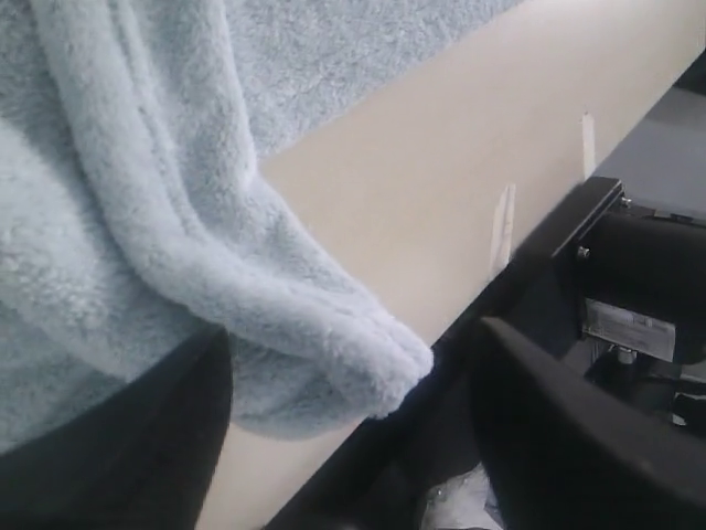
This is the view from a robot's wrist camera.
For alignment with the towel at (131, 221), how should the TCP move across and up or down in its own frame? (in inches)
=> left by 2.6 in, up by 0.8 in
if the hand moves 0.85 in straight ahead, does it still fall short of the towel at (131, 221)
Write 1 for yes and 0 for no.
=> 1
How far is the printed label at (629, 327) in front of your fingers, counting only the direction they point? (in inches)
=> 9.2 in
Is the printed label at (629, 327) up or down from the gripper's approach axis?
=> down
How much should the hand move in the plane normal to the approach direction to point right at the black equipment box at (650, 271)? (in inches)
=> right by 7.6 in, down by 2.8 in
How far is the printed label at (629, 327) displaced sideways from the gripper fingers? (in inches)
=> right by 7.5 in
